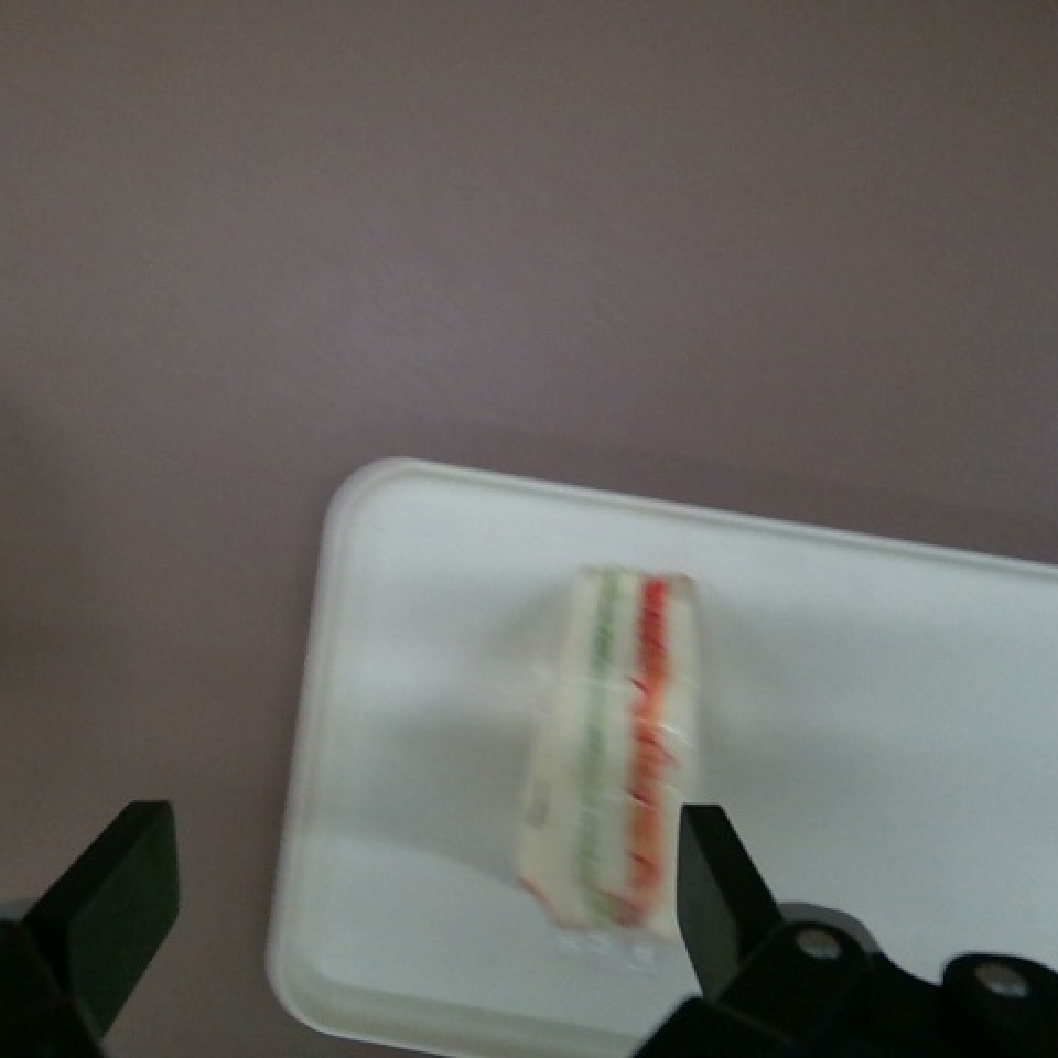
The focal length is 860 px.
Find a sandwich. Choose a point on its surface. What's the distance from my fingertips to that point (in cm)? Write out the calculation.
Where the fingertips would meet: at (434, 814), depth ≈ 16.3 cm
Sandwich: at (620, 750), depth ≈ 31.7 cm
Ahead = object depth - fingertip depth = 31.7 - 16.3 = 15.4 cm
Right of the fingertips ≈ 5.8 cm
Down from the fingertips ≈ 2.5 cm
Straight-line distance = √(ahead² + right² + down²) = √(15.4² + 5.8² + 2.5²) = 16.6 cm
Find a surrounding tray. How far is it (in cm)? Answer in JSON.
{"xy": [931, 660], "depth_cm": 36.5}
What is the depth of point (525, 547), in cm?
37.1
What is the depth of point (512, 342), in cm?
36.3
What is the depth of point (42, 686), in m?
0.390
